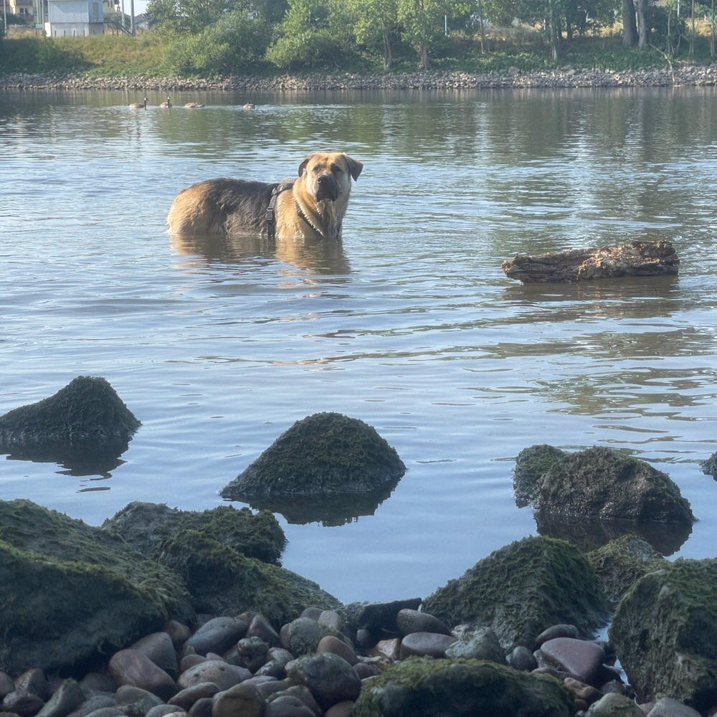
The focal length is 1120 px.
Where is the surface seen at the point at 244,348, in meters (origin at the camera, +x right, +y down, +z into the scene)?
(-0.96, -0.09, 9.40)

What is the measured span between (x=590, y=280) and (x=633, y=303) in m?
1.18

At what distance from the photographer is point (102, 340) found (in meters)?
9.81

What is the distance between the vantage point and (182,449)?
6742 mm

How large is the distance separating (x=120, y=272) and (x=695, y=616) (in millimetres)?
10351

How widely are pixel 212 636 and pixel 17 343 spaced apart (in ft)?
19.7

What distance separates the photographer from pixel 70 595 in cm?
409

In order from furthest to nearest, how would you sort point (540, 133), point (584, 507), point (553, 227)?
point (540, 133)
point (553, 227)
point (584, 507)

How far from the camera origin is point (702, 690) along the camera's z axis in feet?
12.4

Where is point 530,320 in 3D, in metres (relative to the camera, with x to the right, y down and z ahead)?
(1.59, -0.35, 10.28)

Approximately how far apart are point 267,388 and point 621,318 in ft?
12.7

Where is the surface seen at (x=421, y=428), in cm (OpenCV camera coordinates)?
(40, 44, 706)

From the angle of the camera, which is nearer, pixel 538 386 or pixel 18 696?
pixel 18 696

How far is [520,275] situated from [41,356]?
17.3 feet

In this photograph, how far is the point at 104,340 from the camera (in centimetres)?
981

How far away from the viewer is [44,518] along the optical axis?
4668 mm

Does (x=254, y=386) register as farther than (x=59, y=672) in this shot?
Yes

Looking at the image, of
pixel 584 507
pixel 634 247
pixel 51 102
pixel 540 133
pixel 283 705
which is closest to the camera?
pixel 283 705

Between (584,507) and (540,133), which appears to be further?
(540,133)

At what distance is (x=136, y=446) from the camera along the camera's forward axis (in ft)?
22.4

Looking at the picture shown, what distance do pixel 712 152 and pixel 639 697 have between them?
26131 millimetres

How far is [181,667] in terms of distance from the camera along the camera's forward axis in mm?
4062

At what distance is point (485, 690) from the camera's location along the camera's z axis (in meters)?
3.56
